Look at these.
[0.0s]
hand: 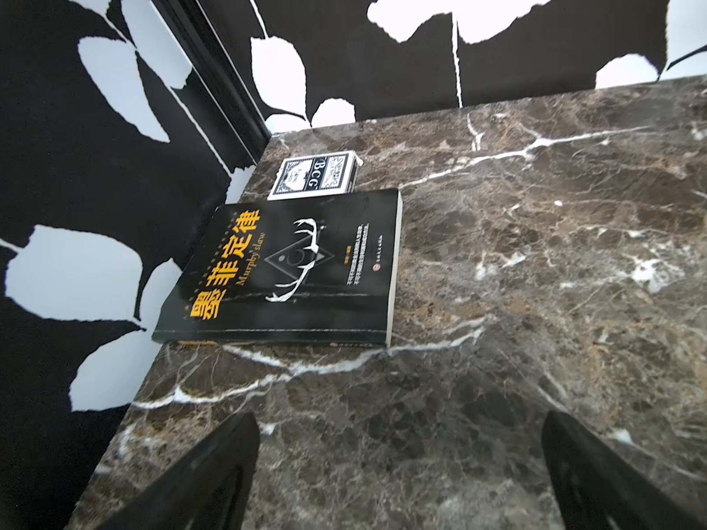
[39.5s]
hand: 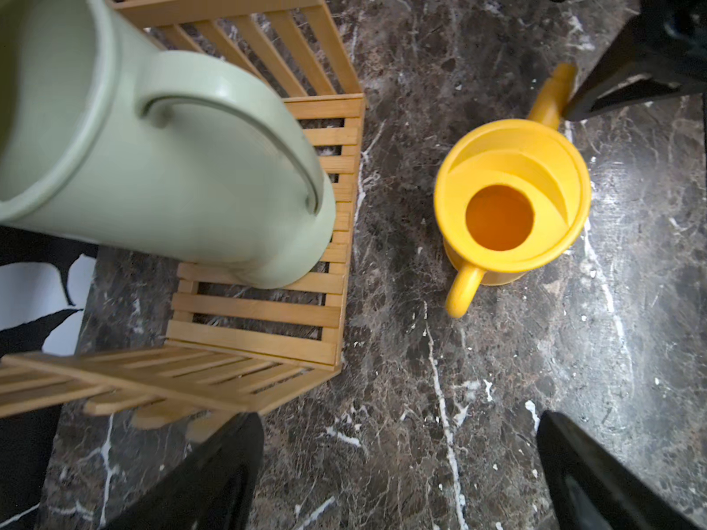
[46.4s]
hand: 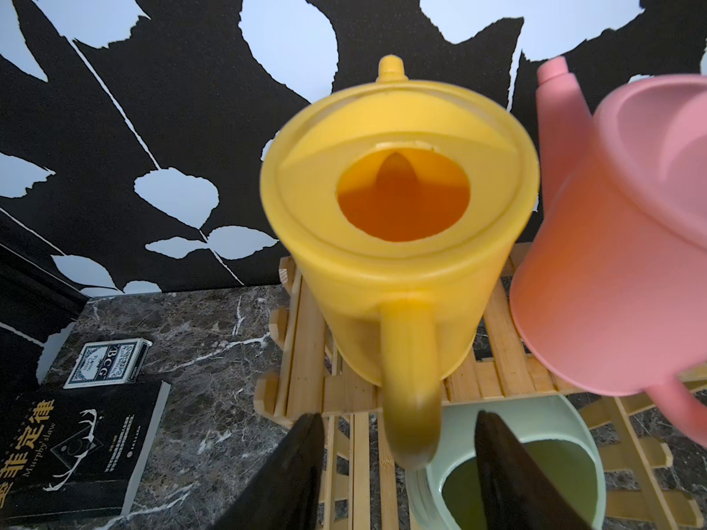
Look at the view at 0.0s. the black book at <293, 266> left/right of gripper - Left.
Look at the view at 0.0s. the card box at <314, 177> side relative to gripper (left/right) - Left.
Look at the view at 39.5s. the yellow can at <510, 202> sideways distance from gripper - 0.072 m to the right.
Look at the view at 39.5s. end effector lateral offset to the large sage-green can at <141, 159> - 0.123 m to the left.
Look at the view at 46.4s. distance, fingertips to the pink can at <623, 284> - 0.094 m.
